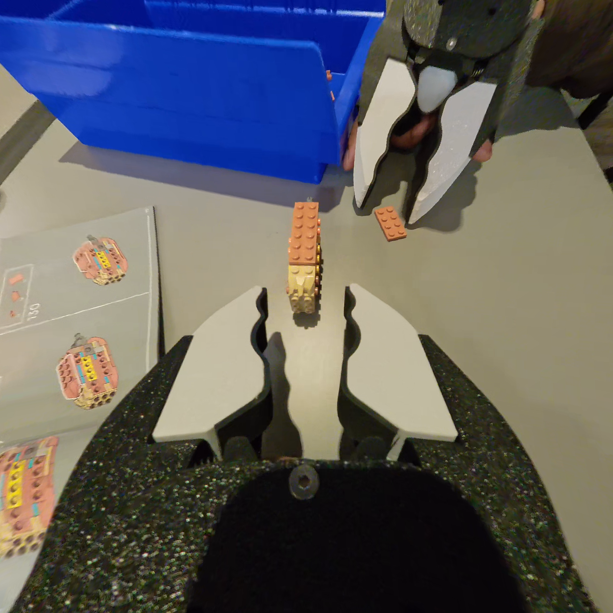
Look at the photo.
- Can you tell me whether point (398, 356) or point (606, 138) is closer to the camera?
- Point (398, 356)
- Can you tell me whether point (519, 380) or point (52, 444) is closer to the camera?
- Point (52, 444)
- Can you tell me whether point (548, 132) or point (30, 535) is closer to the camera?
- Point (30, 535)
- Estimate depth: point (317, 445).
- 150 mm
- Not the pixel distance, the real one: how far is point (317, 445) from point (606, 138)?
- 2318 mm
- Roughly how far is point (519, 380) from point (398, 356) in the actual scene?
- 130 mm
